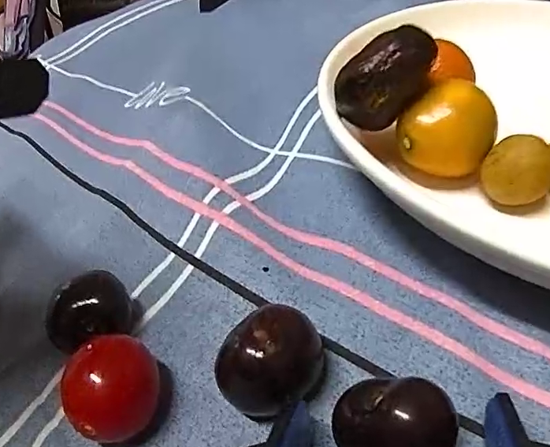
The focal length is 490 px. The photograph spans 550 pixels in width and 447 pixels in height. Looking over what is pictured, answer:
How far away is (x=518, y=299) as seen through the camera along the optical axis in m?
0.139

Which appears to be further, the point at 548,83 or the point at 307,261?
the point at 548,83

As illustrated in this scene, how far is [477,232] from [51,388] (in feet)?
0.497

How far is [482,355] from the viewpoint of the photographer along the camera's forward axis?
128mm

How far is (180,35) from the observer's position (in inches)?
15.70

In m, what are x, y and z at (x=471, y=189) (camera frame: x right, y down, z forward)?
(0.073, -0.014, 0.172)

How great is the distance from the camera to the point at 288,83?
27.3 cm

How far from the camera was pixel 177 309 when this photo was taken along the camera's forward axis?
0.171 metres

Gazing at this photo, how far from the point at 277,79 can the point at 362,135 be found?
11.8cm

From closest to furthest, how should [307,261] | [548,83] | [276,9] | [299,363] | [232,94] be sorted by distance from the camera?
1. [299,363]
2. [307,261]
3. [548,83]
4. [232,94]
5. [276,9]

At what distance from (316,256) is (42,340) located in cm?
11.4

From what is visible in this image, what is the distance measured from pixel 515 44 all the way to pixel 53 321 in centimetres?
28.2

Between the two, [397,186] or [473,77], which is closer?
[397,186]

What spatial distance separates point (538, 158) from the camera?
5.83 inches

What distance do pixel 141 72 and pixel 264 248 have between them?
0.229m

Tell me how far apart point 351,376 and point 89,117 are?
9.99 inches

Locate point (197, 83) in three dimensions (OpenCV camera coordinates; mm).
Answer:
(-52, -88, 298)

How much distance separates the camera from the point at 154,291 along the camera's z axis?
0.180m

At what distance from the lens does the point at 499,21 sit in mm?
263

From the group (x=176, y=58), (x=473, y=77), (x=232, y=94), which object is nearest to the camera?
(x=473, y=77)

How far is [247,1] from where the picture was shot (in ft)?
1.434

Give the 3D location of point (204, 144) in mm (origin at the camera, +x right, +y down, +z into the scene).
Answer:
(-36, -39, 237)

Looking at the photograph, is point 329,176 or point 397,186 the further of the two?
point 329,176
